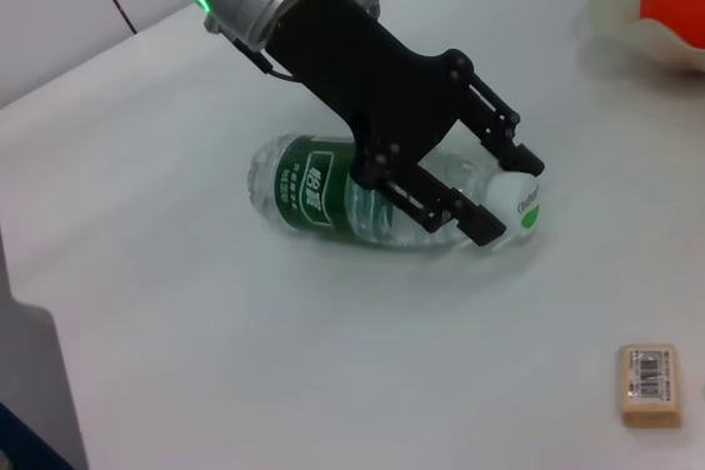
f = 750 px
What's the overall length of the tan eraser?
a) 53 millimetres
b) 34 millimetres
c) 21 millimetres
d) 13 millimetres
b
In this picture, how far from the camera is the bottle located at x=301, y=188?
a) 43 millimetres
b) 195 millimetres
c) 92 millimetres
d) 414 millimetres
d
Between the white cap located at x=513, y=191 and the tan eraser, which is at greater depth?
a) the white cap
b) the tan eraser
a
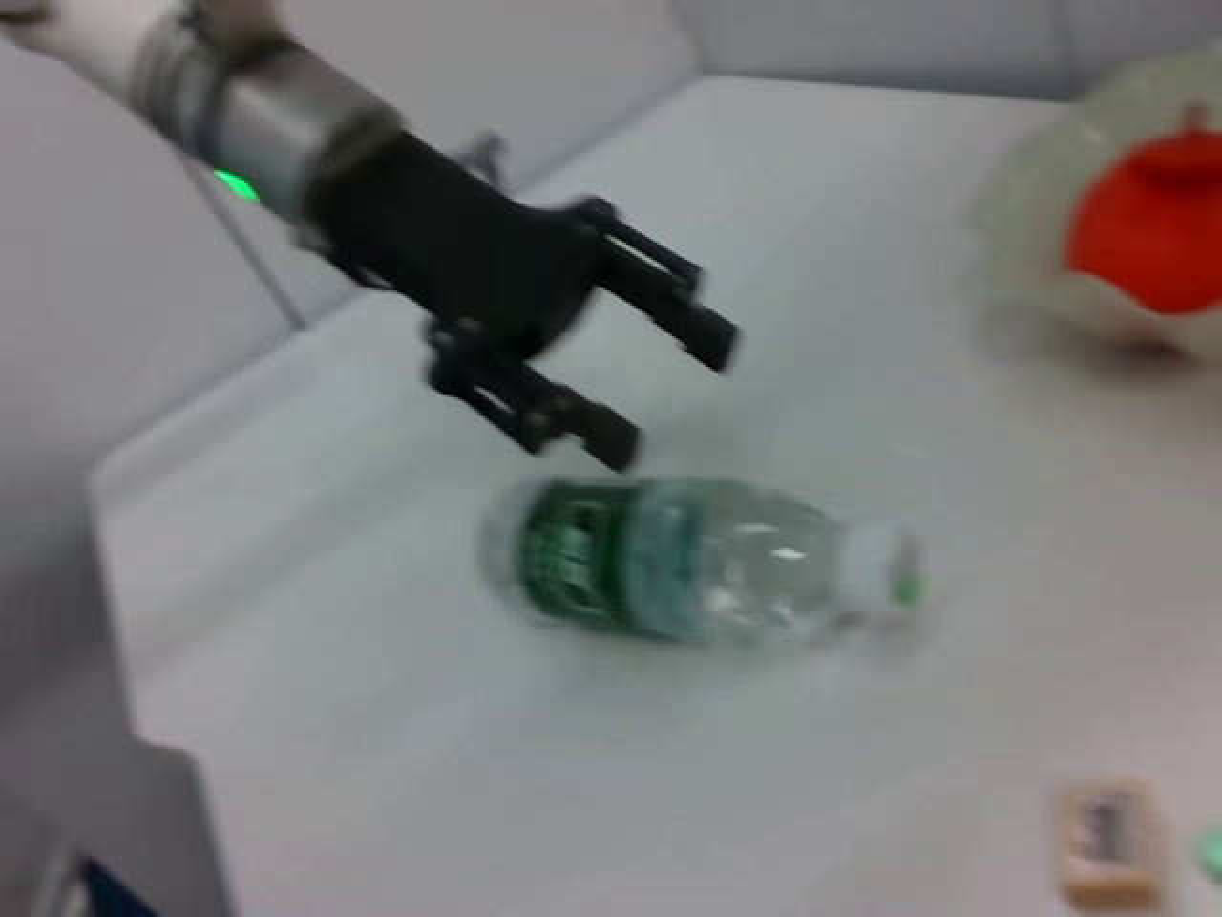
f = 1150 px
What's the overall length of the bottle?
a) 162 millimetres
b) 101 millimetres
a
In this picture, how far from the camera is the tan eraser?
a) 159 millimetres
b) 296 millimetres
b
